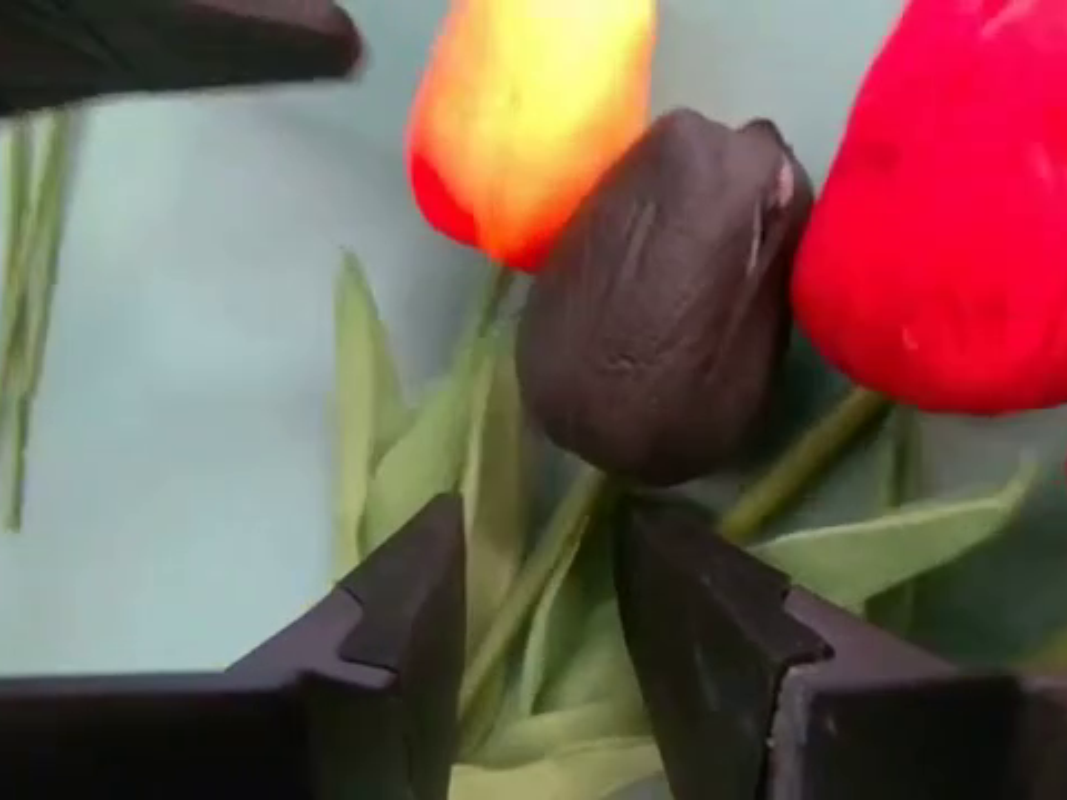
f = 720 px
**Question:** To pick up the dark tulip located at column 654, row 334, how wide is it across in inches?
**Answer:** 1.1 in.

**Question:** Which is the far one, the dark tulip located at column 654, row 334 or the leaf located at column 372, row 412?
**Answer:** The leaf.

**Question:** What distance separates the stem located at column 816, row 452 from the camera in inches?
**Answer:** 3.6 in.

